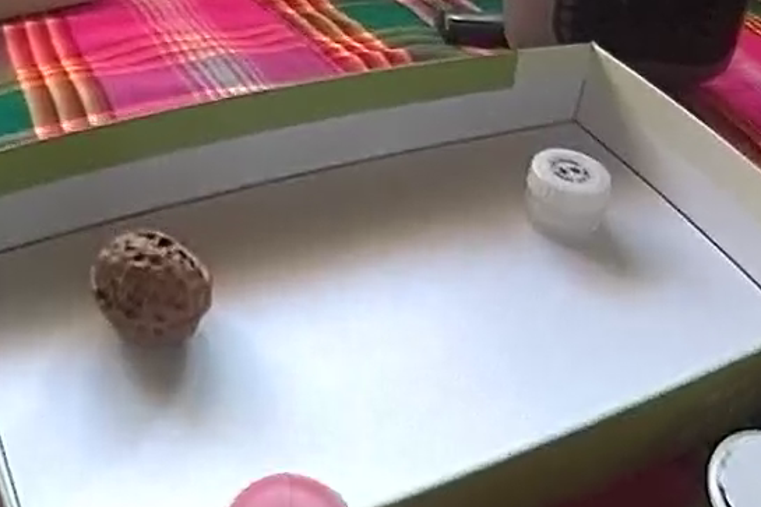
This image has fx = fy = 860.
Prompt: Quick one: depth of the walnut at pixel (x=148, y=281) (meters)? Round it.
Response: Relative to the camera, the walnut at pixel (x=148, y=281) sits at a depth of 0.20 m.

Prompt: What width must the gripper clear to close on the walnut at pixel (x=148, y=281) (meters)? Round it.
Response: A gripper closing on the walnut at pixel (x=148, y=281) needs an opening of about 0.03 m.

